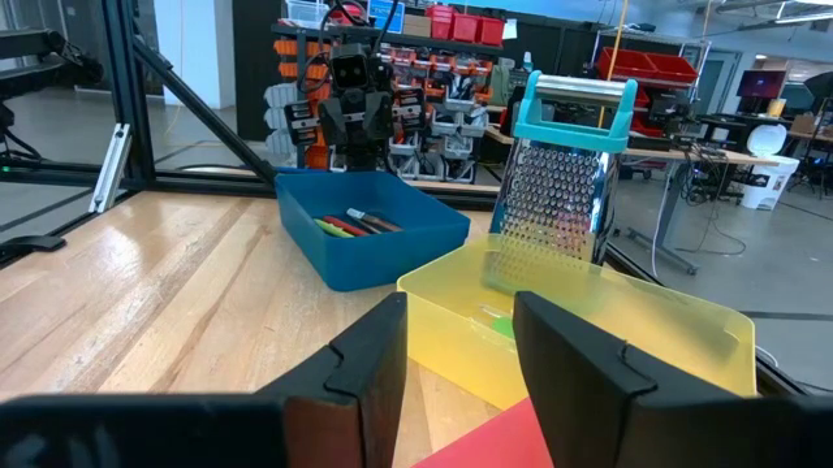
finger-to-yellow bin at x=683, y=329 gap: 36 cm
